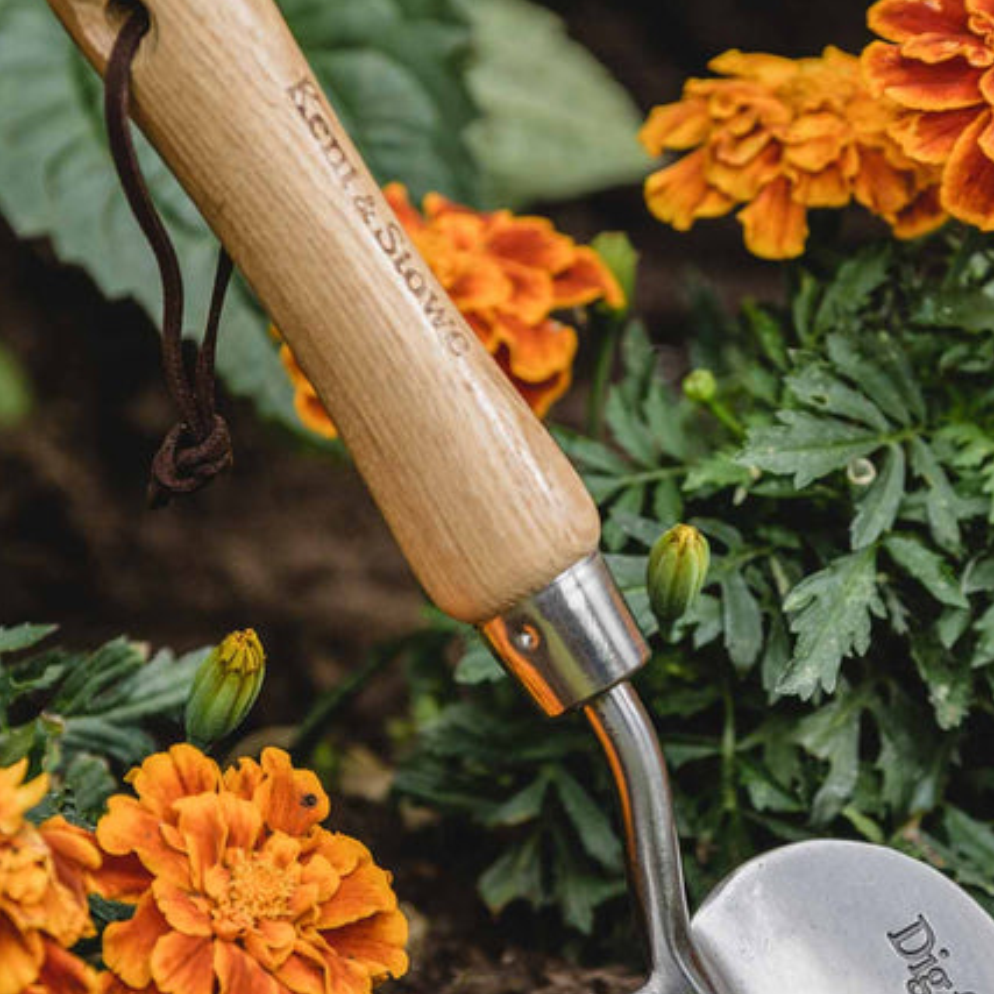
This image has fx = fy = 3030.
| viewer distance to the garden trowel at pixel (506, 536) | 46.3 centimetres |
